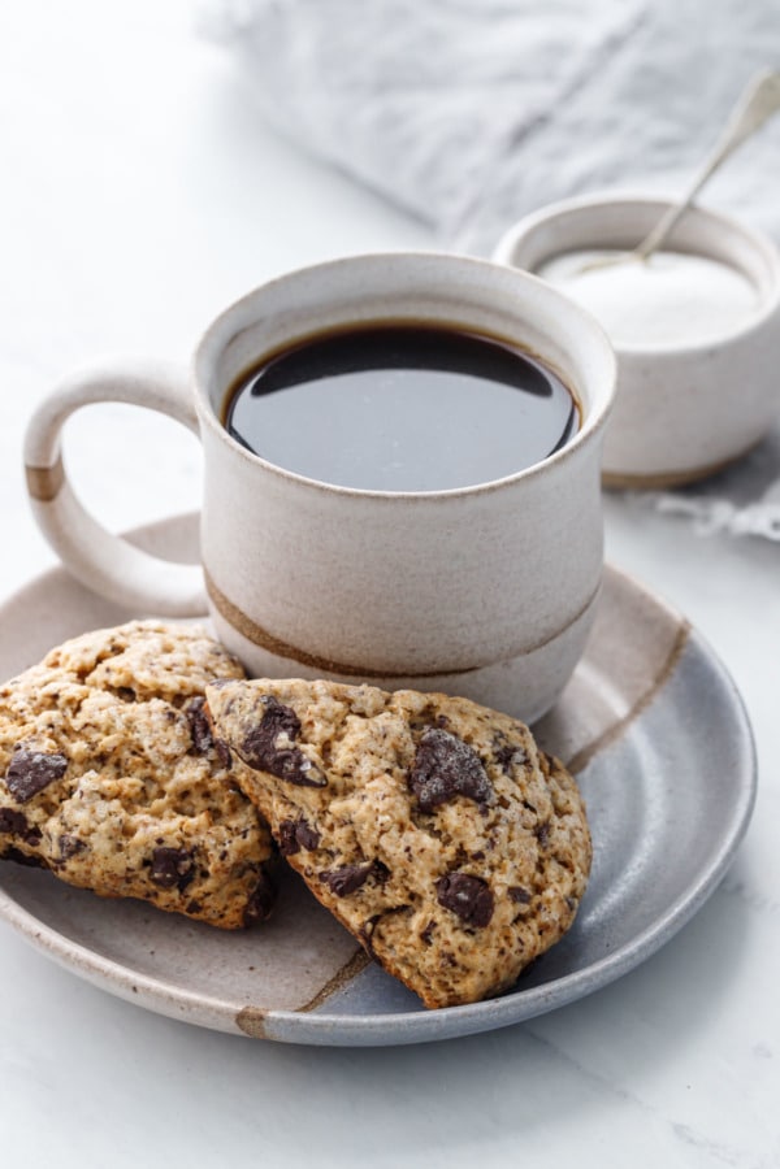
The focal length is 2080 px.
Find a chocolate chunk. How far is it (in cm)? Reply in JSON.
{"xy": [280, 747], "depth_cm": 39.6}
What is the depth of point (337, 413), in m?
0.446
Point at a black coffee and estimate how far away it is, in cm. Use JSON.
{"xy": [402, 408], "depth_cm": 45.0}
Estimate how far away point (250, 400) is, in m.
0.450
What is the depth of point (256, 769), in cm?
39.8
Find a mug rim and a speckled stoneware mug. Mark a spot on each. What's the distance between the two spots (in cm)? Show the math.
Mug rim: at (406, 257), depth ≈ 45.9 cm
Speckled stoneware mug: at (363, 544), depth ≈ 40.3 cm
Difference across the image ≈ 6.5 cm
Depth difference = 45.9 - 40.3 = 5.6 cm
Distance = sqrt(difference across the image^2 + depth difference^2) = sqrt(6.5^2 + 5.6^2) = 8.6 cm
